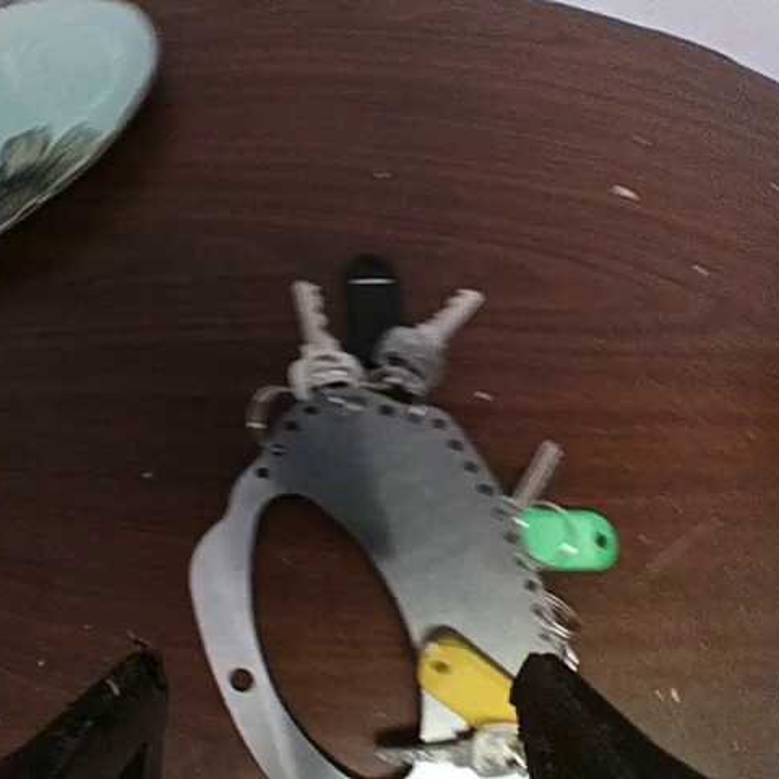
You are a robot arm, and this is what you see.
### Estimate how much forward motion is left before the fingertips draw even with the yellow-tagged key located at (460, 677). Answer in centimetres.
4.9 centimetres from the fingertips.

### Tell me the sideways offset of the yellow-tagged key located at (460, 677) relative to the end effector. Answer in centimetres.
Maybe 3.9 centimetres right.

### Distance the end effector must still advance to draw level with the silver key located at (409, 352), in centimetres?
The silver key located at (409, 352) is 13.3 centimetres ahead.

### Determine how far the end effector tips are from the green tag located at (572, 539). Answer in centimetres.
Around 12.7 centimetres, I'd say.

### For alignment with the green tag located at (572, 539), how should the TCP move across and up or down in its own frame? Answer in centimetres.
The sideways and vertical offset from the gripper's axis to the green tag located at (572, 539) is 8.5 centimetres right and 3.7 centimetres down.

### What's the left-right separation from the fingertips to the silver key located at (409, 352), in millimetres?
Approximately 25 millimetres right.

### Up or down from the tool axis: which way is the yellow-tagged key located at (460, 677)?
In the tool frame, pointing straight at the yellow-tagged key located at (460, 677) requires the gripper to move down.

